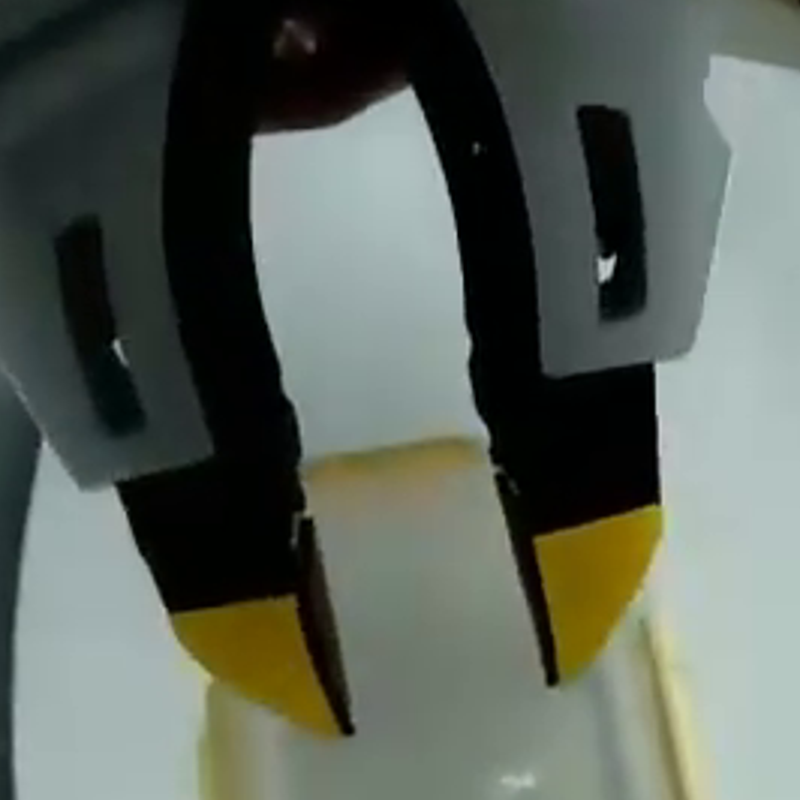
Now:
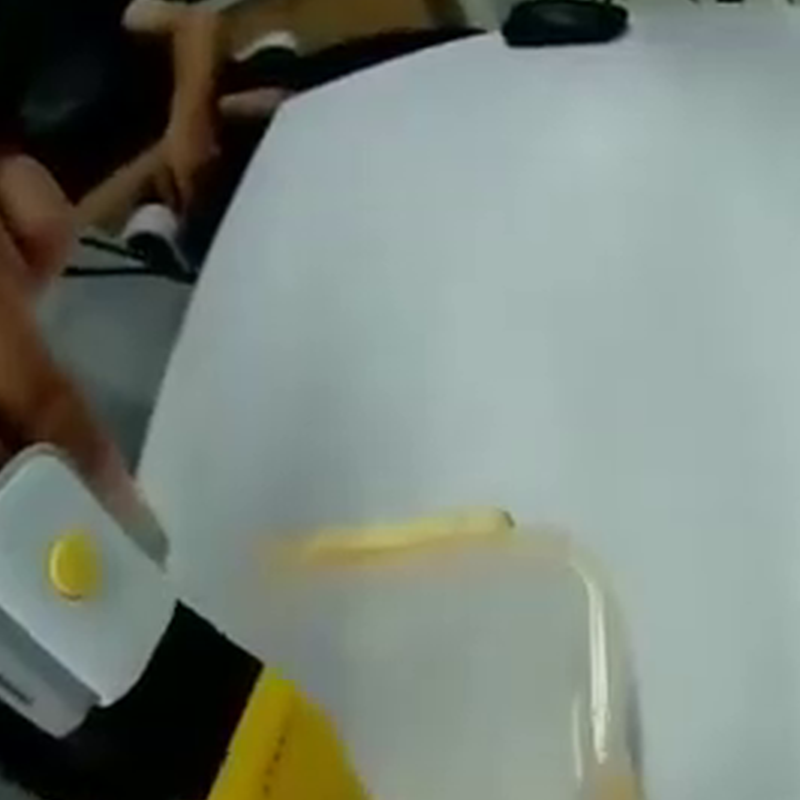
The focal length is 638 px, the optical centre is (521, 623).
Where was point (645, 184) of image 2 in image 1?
hidden
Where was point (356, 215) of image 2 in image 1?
[267, 208]
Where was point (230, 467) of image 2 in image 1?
hidden
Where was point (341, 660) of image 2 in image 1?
hidden
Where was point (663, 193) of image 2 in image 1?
hidden
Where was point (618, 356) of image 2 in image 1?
hidden
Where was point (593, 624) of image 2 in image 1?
hidden
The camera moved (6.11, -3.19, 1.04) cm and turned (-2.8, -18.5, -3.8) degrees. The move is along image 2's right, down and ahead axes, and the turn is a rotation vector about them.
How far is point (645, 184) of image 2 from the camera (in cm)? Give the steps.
Match in image 1: hidden, so can't triangulate
Estimated depth ≈ 26.0 cm
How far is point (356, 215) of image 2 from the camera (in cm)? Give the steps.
Match in image 1: (267, 208)
Lens distortion: too large to triangulate
Estimated depth ≈ 30.5 cm
